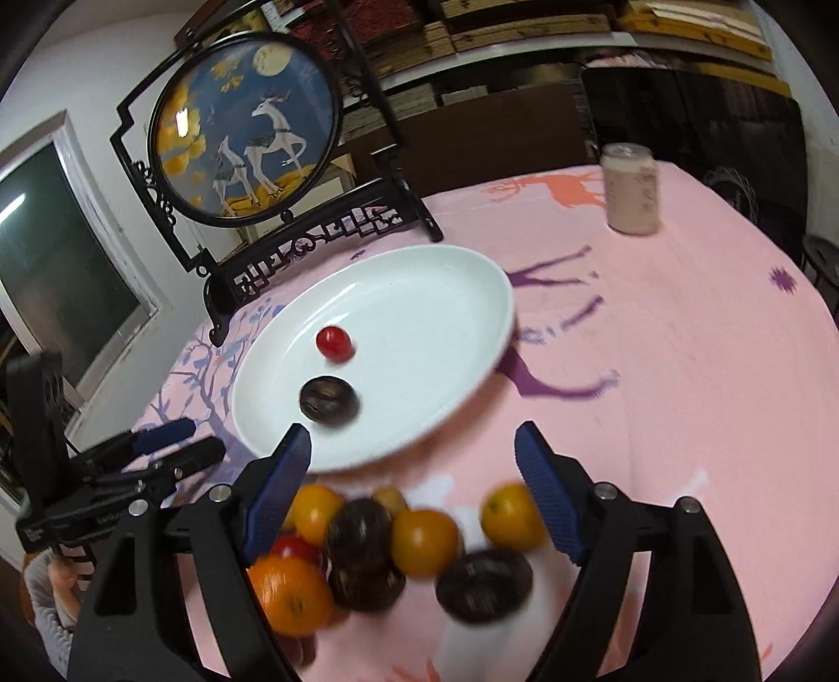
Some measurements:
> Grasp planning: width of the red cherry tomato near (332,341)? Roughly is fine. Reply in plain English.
Width-wise, the red cherry tomato near (332,341) comes in at 3 centimeters.
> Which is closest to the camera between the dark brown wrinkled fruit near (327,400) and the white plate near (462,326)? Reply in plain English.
Of the dark brown wrinkled fruit near (327,400) and the white plate near (462,326), the lower depth value goes to the dark brown wrinkled fruit.
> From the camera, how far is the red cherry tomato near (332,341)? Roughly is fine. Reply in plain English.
The camera sees the red cherry tomato near (332,341) at a depth of 27 centimeters.
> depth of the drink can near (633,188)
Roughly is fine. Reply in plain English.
The distance from the camera to the drink can near (633,188) comes out to 24 centimeters.
